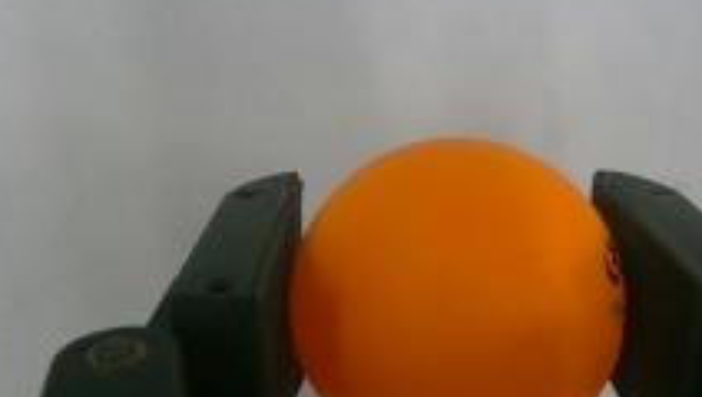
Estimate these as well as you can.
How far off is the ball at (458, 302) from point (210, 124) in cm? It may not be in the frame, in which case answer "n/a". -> 7.9
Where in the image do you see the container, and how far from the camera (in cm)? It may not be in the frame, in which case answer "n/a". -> n/a
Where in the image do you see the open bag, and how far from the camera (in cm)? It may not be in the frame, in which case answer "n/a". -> n/a
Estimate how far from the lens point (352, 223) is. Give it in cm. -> 9.1
